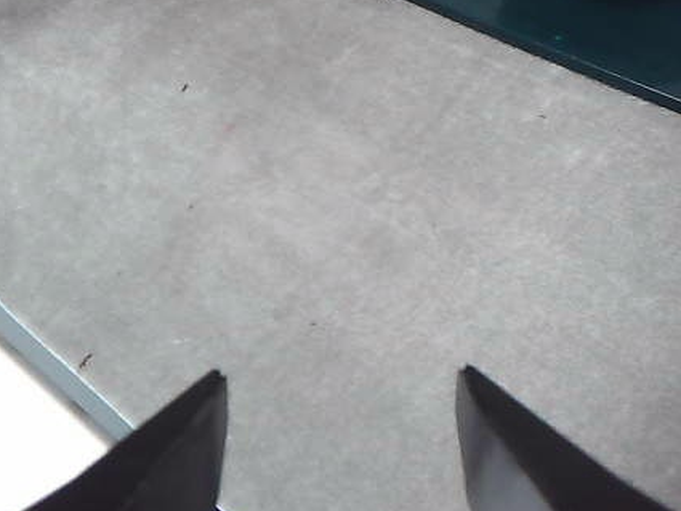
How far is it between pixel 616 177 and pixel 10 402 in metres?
0.305

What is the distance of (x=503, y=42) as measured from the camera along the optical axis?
35.7 centimetres

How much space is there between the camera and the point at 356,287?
0.331 metres

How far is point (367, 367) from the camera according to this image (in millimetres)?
316

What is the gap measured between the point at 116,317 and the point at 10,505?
0.314 ft

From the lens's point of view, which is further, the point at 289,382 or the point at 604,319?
the point at 289,382

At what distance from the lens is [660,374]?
28.3 centimetres

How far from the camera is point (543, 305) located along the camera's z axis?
11.99 inches

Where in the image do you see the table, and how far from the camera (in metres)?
[294, 207], 0.355 metres

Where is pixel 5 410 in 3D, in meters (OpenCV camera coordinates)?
(-0.164, 0.076, 0.360)

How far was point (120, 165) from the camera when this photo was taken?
0.396 m

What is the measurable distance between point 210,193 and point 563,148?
0.575ft

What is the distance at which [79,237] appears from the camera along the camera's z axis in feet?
1.267

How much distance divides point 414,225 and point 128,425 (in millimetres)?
161

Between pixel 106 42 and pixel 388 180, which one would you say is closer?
pixel 388 180

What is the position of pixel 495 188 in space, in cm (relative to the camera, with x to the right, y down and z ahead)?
(7.1, -3.1, 32.9)

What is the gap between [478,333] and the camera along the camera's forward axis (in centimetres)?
30.8

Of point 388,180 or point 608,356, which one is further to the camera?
point 388,180
